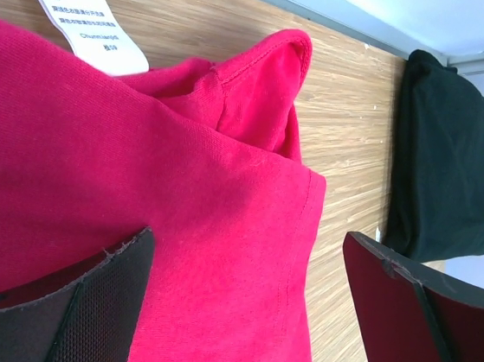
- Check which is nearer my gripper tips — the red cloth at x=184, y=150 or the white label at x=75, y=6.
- Should be the red cloth.
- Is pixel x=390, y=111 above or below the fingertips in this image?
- In the image, pixel x=390, y=111 is above the fingertips.
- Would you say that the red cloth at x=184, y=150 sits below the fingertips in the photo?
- No.
